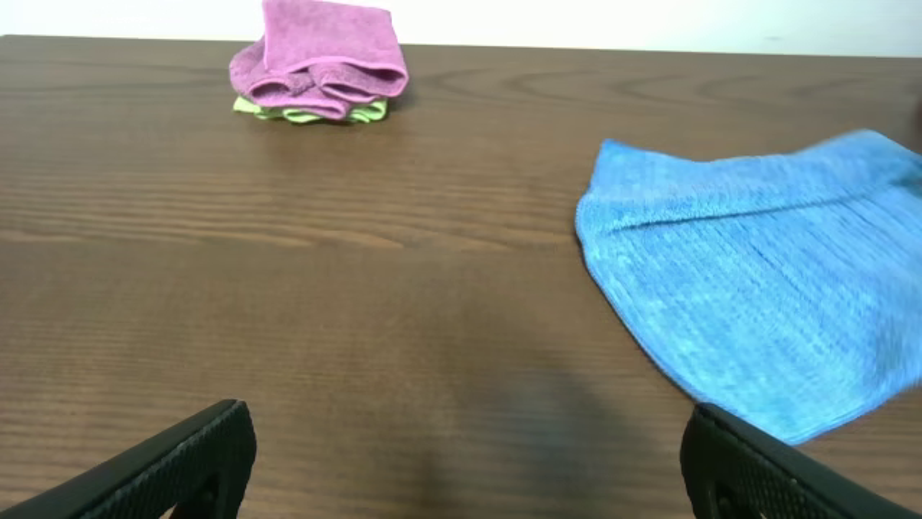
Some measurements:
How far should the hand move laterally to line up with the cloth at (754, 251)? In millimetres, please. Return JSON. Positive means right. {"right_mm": 202}
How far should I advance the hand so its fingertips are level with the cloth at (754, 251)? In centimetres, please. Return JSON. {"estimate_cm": 22.3}
